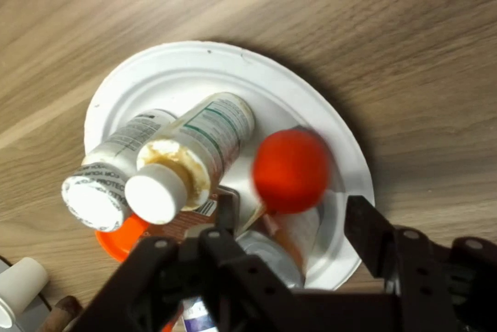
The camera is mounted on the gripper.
Is the white bottle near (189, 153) less wide than 5 cm?
Yes.
Assuming the white bottle stays put, should the white plate near (183, 70) be carried down or up in the picture to reach it?
down
